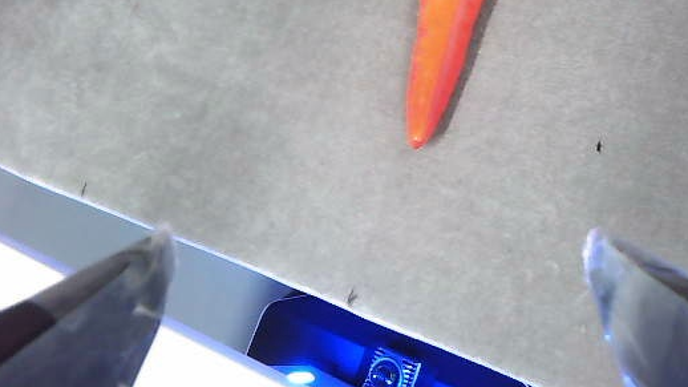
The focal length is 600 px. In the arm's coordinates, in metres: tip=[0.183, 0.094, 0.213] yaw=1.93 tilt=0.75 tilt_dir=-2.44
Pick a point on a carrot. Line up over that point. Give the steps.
Carrot: at (452, 13)
Spot straight below the gripper: (496, 300)
Gap right in the image ≈ -0.013 m
Gap up in the image ≈ 0.154 m
Image right, in the arm's axes = (cos(yaw), sin(yaw)) = (cos(1.93), sin(1.93)) = (-0.352, 0.936)
Image up, in the arm's axes = (-sin(yaw), cos(yaw)) = (-0.936, -0.352)
Move = gap right × image right + gap up × image up = -0.013 × (-0.352, 0.936) + 0.154 × (-0.936, -0.352) = (-0.140, -0.066) m
Target = tip + move = (0.183, 0.094) + (-0.140, -0.066) = (0.043, 0.028) m
Distance to move = √((-0.140)² + (-0.066)²) = 0.155 m
Lined up already (within 0.02 m)? 0.155 ≥ 0.02, so no
